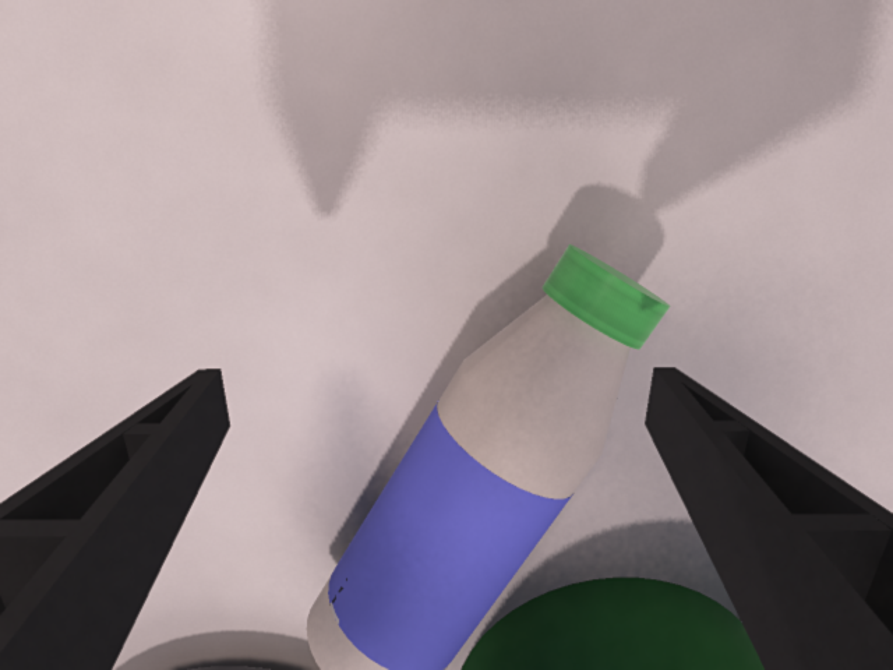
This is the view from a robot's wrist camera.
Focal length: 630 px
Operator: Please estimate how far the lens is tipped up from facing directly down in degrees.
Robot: 19
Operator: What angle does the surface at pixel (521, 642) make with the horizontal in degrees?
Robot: 88
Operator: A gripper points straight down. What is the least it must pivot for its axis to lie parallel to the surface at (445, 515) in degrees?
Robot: 63
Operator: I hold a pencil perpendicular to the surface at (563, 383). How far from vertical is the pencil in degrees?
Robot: 21
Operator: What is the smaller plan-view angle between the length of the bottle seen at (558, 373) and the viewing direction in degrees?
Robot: 32
